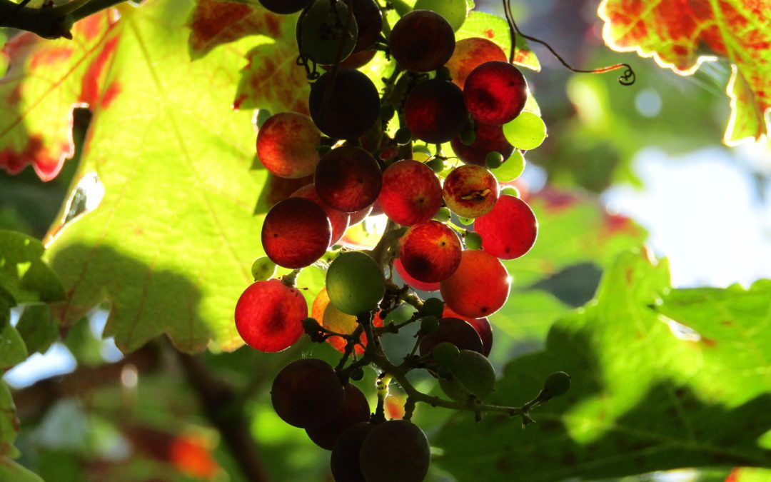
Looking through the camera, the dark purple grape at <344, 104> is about twenty-eight centimetres away.
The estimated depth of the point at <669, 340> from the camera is thirty-six centimetres.
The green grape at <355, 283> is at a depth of twenty-seven centimetres.
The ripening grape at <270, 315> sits twenty-nine centimetres from the camera.
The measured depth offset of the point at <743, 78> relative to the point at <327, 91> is six centimetres.
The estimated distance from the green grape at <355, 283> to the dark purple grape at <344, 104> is four centimetres.
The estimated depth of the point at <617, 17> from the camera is thirty-four centimetres.
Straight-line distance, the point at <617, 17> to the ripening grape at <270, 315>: twelve centimetres.
